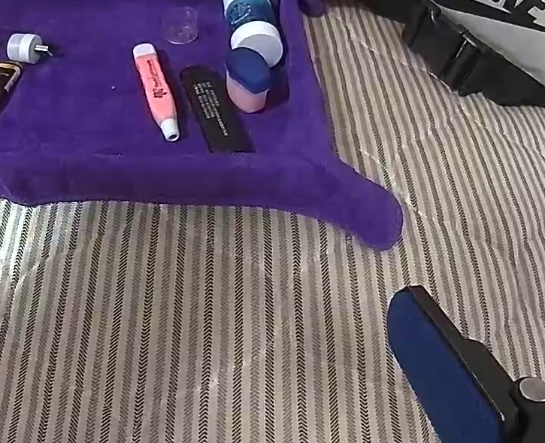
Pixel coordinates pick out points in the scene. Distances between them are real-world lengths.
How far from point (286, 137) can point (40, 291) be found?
0.17 m

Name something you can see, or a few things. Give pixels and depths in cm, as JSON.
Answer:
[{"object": "purple towel", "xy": [71, 161], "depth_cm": 23.0}, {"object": "pink pen", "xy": [158, 92], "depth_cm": 28.9}]

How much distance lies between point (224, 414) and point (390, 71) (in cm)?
27.6

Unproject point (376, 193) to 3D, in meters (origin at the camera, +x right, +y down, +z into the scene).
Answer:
(0.059, -0.014, 0.254)

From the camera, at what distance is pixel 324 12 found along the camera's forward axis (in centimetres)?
37.4

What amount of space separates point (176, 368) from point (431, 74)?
29.2cm

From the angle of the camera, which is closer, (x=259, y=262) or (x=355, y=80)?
(x=259, y=262)

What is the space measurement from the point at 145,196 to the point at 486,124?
0.26 meters

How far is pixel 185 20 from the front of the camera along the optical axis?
0.34 metres

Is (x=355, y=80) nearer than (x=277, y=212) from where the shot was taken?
No

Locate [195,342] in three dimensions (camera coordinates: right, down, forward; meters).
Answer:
(-0.038, 0.063, 0.231)

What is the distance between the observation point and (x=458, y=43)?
317mm

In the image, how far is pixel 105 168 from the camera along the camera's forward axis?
9.19 inches

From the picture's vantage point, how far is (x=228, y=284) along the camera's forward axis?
0.25 meters

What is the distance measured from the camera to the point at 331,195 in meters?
0.26

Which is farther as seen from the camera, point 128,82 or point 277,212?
point 128,82

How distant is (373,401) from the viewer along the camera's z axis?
0.735 feet

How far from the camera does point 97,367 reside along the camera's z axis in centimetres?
21.7
